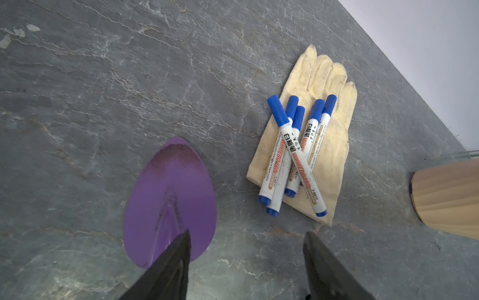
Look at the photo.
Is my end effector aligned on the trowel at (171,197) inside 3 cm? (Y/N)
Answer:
N
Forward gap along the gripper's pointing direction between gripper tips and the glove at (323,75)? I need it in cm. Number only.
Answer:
22.2
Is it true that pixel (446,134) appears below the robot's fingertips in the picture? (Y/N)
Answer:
N
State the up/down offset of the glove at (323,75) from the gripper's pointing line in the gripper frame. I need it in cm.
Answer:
up by 6.4
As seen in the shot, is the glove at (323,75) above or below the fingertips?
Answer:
above
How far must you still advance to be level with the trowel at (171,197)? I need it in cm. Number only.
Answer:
4.4
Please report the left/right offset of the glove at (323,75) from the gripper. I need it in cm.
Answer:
right by 13.1
